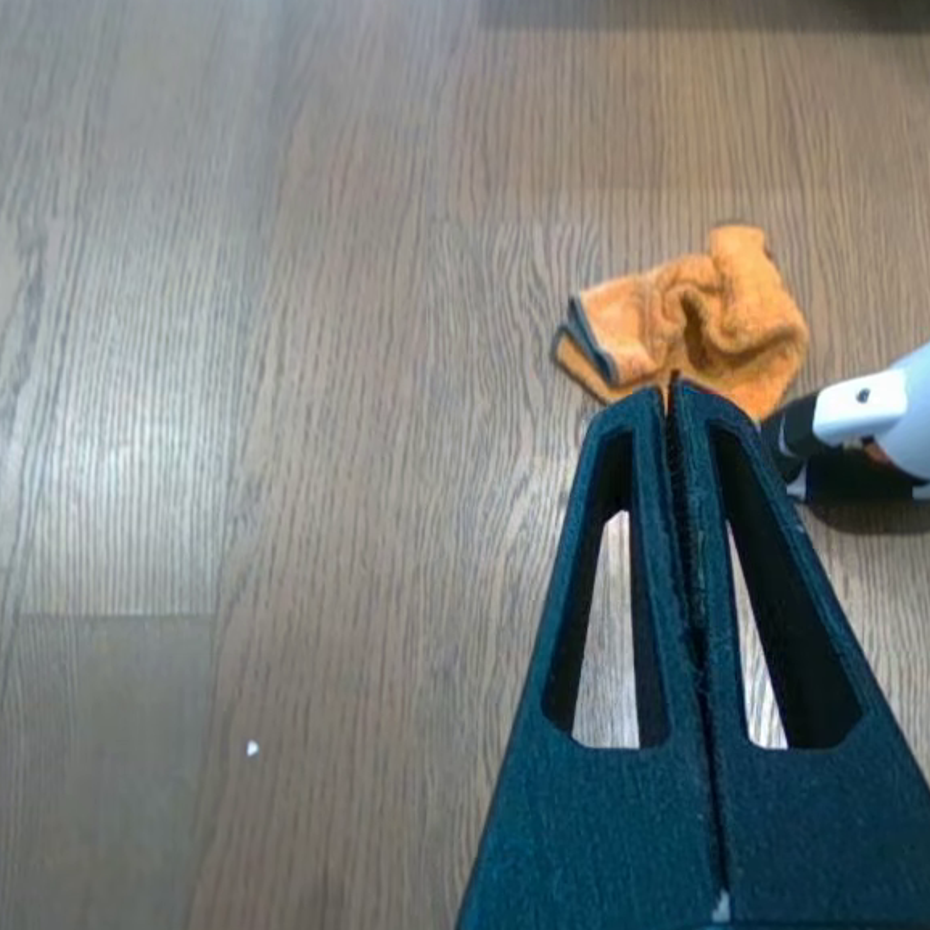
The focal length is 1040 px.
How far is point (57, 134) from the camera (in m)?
0.794
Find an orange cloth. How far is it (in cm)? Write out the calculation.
Position in the image: (686, 316)
Endpoints: (590, 393), (794, 297)
Size in the image = sqrt((794 - 590)^2 + (393 - 297)^2) = 225 px
Actual size ≈ 15.4 cm
Depth = focal length * actual size / size in the image = 1040 * 15.4 / 225 = 71.2 cm
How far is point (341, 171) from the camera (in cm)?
79.2
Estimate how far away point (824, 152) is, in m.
0.821
